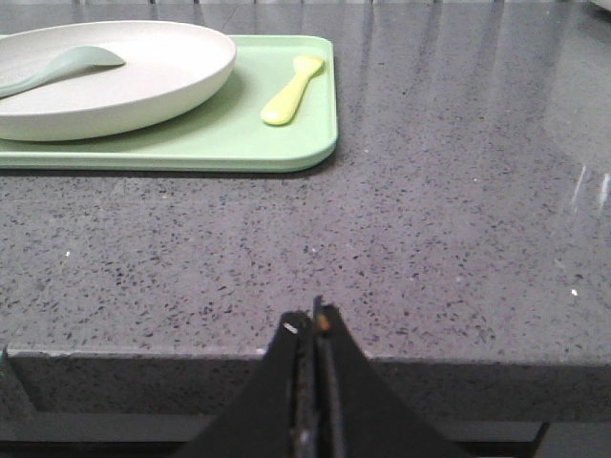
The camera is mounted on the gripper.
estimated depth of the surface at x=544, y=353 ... 17.3 centimetres
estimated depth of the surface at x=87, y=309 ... 19.3 centimetres
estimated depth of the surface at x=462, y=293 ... 19.9 centimetres
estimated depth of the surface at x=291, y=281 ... 20.5 centimetres
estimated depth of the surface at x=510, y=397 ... 17.7 centimetres
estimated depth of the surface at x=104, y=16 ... 62.7 centimetres
